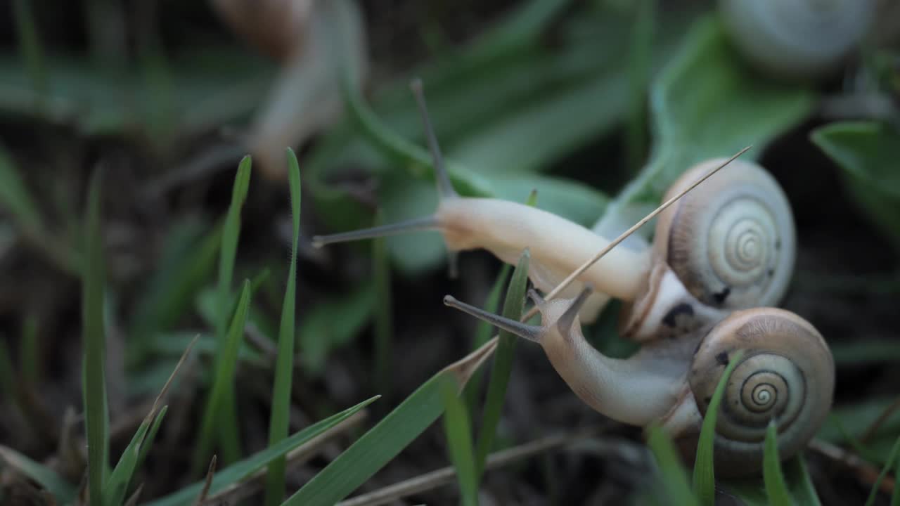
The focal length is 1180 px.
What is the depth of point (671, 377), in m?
0.092
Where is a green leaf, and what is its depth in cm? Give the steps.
Location: (95, 348)
Edges: (95, 173), (97, 505)
Span in pixels = √((97 − 95)² + (505 − 173)²) = 332 px
Actual span ≈ 2.3 cm
Distance = focal length × actual span / span in pixels = 1180 × 2.3 / 332 = 8.2 cm
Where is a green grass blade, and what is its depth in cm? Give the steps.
Location: (502, 362)
Edges: (479, 478), (526, 249)
Span in pixels = √((526 − 479)² + (478 − 249)²) = 234 px
Actual span ≈ 1.8 cm
Distance = focal length × actual span / span in pixels = 1180 × 1.8 / 234 = 9.1 cm
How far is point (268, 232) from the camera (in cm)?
12.6
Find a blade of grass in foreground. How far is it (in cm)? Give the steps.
Location: (224, 307)
Edges: (224, 458), (246, 156)
Span in pixels = √((246 − 224)² + (458 − 156)²) = 303 px
Actual span ≈ 2.4 cm
Distance = focal length × actual span / span in pixels = 1180 × 2.4 / 303 = 9.3 cm
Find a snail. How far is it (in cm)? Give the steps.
Location: (654, 281)
Edges: (316, 237), (791, 259)
Span in pixels = √((791 − 316)² + (259 − 237)²) = 476 px
Actual span ≈ 3.9 cm
Distance = focal length × actual span / span in pixels = 1180 × 3.9 / 476 = 9.7 cm
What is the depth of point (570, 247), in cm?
9.5
